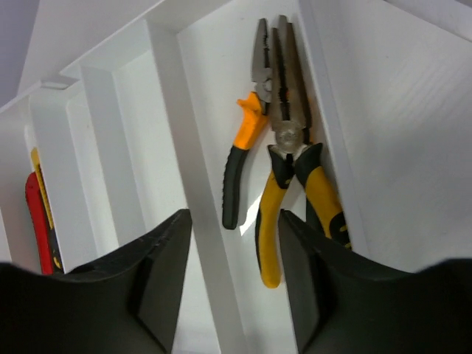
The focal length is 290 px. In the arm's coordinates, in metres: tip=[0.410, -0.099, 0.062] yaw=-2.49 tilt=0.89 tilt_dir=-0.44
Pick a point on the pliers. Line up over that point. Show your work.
Pliers: pixel (296, 156)
Spot straight below the gripper: (263, 204)
Error right in the picture ≈ 0.022 m
Error up in the picture ≈ 0.029 m
Picture right, in the arm's axes = (cos(yaw), sin(yaw)) = (cos(-2.49), sin(-2.49)) = (-0.795, -0.606)
Picture up, in the arm's axes = (-sin(yaw), cos(yaw)) = (0.606, -0.795)
Move = error right * picture right + error up * picture up = 0.022 * (-0.795, -0.606) + 0.029 * (0.606, -0.795) = (0.000, -0.036) m
New position = tip + move = (0.410, -0.099) + (0.000, -0.036) = (0.410, -0.135) m
Distance to move = sqrt(0.000^2 + (-0.036)^2) = 0.036 m
Already lined up (within 0.02 m)? 0.036 >= 0.02, so no
